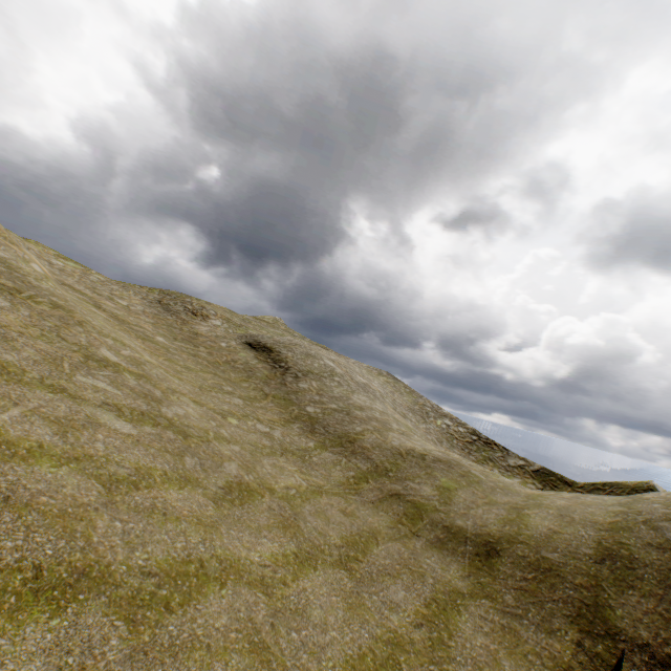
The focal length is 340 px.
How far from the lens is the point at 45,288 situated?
50.5ft

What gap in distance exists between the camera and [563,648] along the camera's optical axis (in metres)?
8.67

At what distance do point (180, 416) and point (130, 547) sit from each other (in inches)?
267

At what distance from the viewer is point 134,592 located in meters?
6.21

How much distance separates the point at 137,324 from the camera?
25156 millimetres

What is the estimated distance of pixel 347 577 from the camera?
9.70 m

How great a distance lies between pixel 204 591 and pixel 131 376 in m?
9.40

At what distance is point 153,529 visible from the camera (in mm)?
7637

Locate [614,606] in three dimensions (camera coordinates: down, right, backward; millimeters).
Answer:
(7782, 8022, -9633)

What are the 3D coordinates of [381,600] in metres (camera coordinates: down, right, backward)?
(7.30, 1.26, -9.26)

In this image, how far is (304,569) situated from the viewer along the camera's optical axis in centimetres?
924

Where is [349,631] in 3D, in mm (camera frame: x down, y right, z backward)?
(6911, 330, -7828)

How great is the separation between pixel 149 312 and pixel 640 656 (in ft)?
114

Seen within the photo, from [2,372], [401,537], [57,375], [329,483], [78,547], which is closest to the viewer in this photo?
[78,547]

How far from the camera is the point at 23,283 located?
1433 centimetres

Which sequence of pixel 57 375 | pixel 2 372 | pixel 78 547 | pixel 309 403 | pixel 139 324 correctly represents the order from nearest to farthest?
pixel 78 547, pixel 2 372, pixel 57 375, pixel 309 403, pixel 139 324

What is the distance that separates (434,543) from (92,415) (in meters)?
12.5

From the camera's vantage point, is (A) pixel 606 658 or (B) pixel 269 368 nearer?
(A) pixel 606 658

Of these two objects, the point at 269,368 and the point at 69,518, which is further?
the point at 269,368

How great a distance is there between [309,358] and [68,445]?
950 inches

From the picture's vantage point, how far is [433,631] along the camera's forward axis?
8.68 meters

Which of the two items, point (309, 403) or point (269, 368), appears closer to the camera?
point (309, 403)

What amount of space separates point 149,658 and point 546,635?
977 centimetres
